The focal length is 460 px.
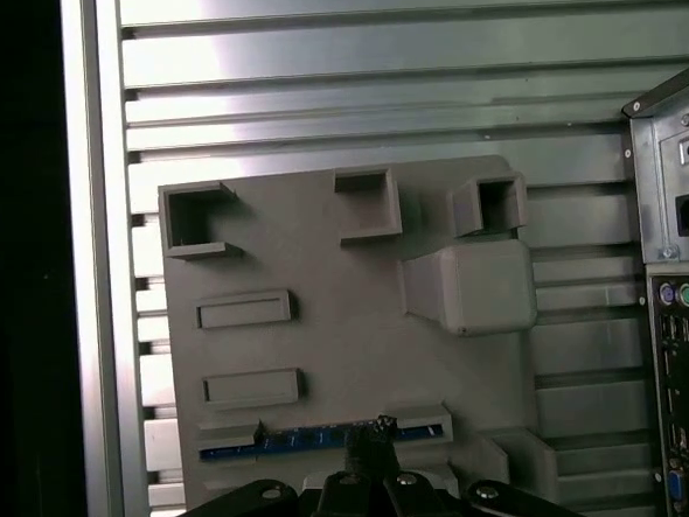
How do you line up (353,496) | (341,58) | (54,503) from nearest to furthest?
(353,496), (341,58), (54,503)

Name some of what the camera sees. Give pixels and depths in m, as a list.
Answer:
- ram (296, 444): 0.253 m
- grey holder (353, 343): 0.278 m

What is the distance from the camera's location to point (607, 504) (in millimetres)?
288

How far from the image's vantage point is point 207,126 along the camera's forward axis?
0.949ft

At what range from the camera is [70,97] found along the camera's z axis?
286 mm

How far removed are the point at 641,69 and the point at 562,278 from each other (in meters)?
0.146

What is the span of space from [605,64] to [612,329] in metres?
0.170

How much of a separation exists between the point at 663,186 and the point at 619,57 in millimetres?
89

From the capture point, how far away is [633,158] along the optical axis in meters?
0.288

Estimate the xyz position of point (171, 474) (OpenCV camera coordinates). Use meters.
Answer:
(-0.107, 0.133, 0.280)

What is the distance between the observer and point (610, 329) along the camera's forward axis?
0.956 feet

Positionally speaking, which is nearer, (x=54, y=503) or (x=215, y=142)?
(x=215, y=142)

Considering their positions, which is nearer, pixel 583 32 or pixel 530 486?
pixel 530 486

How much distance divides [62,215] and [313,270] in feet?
3.310

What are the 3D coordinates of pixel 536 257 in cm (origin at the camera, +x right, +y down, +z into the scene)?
(12.1, -0.1, 29.3)

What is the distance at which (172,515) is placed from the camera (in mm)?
276

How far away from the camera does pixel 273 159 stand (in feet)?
0.944

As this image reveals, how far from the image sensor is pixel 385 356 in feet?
0.914
